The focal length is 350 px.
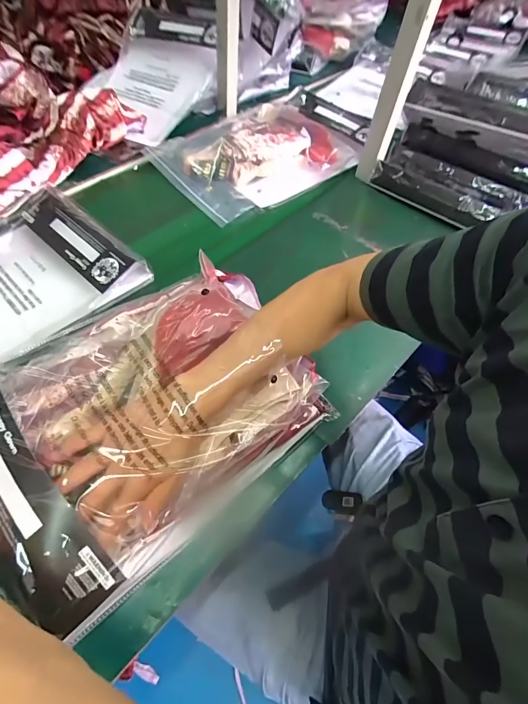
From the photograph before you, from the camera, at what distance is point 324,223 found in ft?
2.396

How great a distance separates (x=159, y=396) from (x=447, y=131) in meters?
0.780

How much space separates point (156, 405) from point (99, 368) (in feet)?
0.354

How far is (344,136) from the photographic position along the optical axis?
0.882 meters

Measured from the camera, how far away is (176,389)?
356mm

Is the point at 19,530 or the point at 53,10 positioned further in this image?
the point at 53,10

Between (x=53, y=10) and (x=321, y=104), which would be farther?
(x=53, y=10)

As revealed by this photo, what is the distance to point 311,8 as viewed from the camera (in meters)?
1.204

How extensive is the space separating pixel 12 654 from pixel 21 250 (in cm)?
62.5

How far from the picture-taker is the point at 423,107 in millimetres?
739

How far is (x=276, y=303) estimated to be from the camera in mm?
401

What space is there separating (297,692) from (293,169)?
3.041ft

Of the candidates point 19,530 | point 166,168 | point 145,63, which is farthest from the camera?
point 145,63

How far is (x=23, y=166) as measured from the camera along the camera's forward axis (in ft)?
2.211

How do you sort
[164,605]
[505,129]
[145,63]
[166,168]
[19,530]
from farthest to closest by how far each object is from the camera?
1. [145,63]
2. [166,168]
3. [505,129]
4. [164,605]
5. [19,530]

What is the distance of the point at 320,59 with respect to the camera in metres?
1.217

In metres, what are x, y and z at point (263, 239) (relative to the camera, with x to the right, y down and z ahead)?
(-0.007, -0.220, 0.715)

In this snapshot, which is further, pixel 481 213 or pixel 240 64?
pixel 240 64

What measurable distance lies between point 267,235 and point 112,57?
3.825 feet

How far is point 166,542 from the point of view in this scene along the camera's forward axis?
1.127 feet

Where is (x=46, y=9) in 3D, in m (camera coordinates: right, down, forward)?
(-0.814, -1.257, 1.311)

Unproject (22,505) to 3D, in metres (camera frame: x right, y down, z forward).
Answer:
(-0.232, 0.148, 0.301)

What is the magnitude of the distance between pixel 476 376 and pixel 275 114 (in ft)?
2.842
